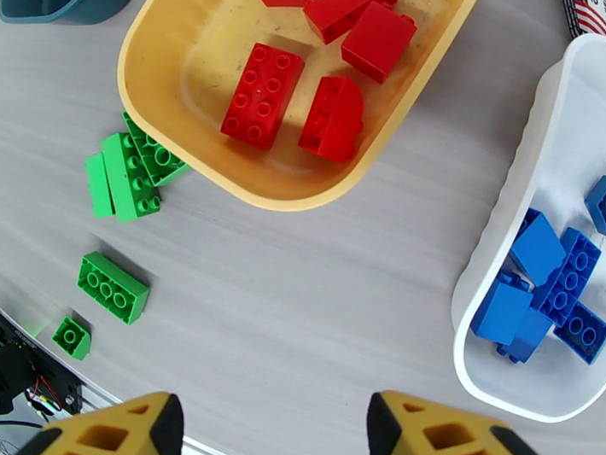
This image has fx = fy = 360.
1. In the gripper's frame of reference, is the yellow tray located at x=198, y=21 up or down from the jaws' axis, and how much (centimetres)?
11.9 cm up.
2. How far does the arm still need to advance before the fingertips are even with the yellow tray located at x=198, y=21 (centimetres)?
The yellow tray located at x=198, y=21: 20.2 cm.
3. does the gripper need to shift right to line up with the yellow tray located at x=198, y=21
No.
